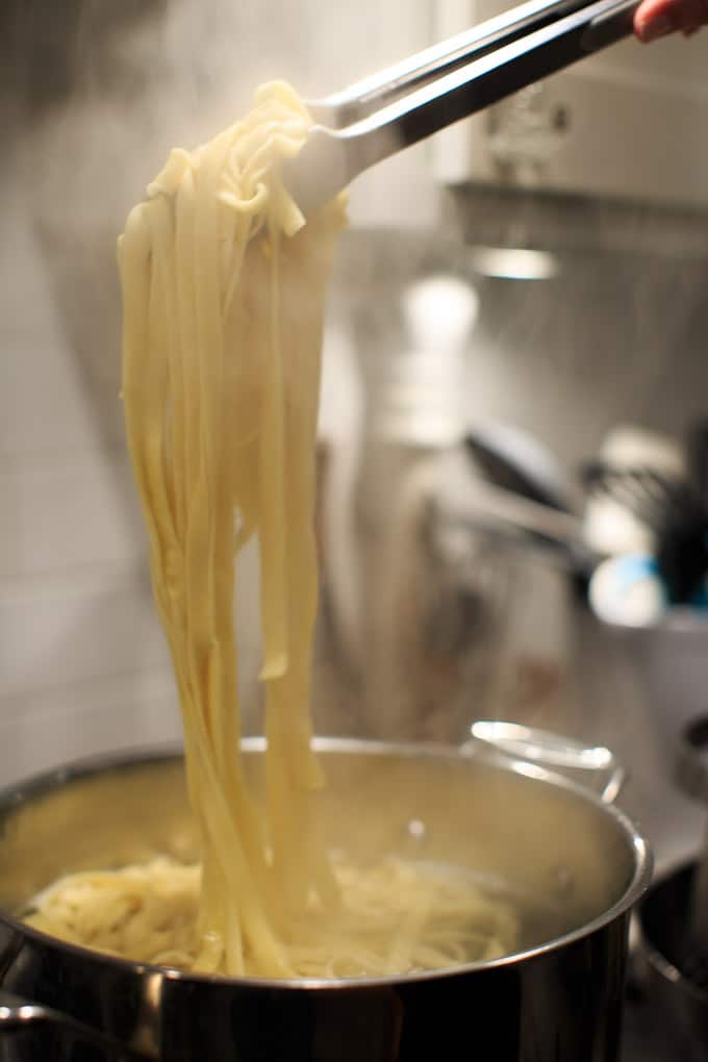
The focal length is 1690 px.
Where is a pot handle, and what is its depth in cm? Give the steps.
Location: (554, 755)
Opposite edges: (472, 726), (624, 781)
Span in pixels = sqrt((624 - 472)^2 + (781 - 726)^2) = 162 px
Actual span: about 7.5 cm
Depth = focal length * actual span / span in pixels = 1690 * 7.5 / 162 = 78.2 cm
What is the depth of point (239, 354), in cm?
68.9
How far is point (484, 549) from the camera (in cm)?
110.3
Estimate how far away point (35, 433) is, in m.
0.888
